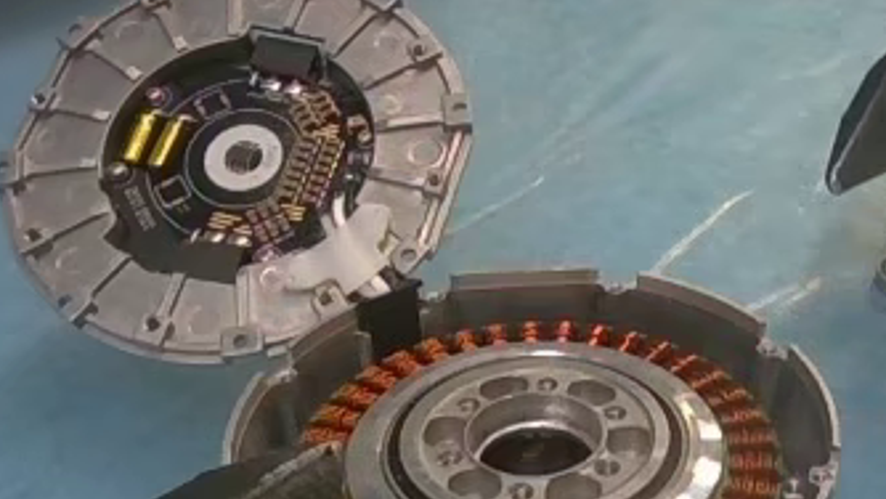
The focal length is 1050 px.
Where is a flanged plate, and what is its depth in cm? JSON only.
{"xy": [242, 152], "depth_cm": 21.0}
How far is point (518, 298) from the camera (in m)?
0.20
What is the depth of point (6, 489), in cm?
19.7
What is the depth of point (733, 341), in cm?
18.3
